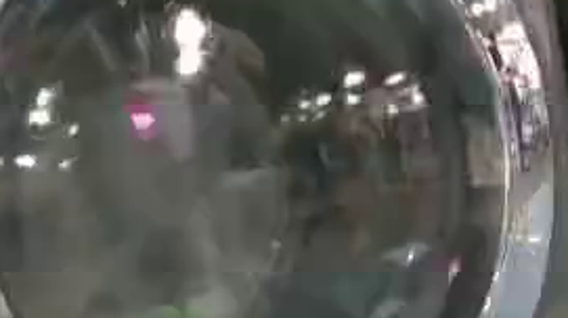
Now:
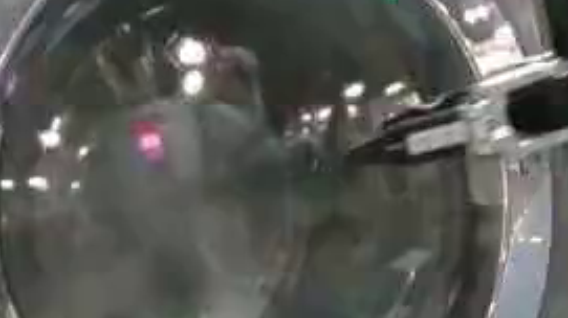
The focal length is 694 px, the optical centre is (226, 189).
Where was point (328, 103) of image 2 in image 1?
[326, 90]
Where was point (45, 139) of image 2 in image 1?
[31, 113]
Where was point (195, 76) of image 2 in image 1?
[192, 55]
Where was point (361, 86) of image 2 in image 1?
[361, 76]
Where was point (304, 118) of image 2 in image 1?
[302, 104]
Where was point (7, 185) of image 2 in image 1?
out of view
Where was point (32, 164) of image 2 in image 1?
[18, 139]
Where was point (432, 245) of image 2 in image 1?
[429, 239]
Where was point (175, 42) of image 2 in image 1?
[170, 19]
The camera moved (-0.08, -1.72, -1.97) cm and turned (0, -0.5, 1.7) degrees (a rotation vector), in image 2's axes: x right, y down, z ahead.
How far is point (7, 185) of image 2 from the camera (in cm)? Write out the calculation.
In image 1: out of view, so can't triangulate
Depth by eye: about 49.7 cm
